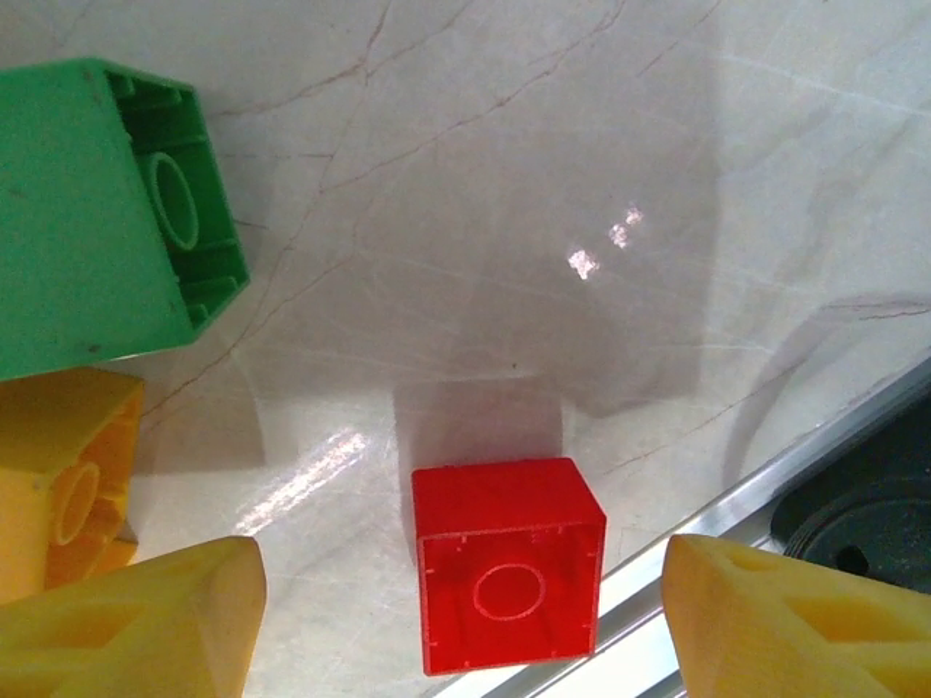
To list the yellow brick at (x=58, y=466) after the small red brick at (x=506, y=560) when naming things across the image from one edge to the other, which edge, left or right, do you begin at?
Right.
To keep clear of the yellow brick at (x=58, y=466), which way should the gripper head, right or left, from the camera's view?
Right.
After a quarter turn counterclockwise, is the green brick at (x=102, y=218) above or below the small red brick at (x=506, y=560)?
Below.
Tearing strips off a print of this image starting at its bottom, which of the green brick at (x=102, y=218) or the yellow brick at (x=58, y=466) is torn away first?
The yellow brick.
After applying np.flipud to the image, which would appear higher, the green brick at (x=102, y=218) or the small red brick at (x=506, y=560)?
The small red brick.
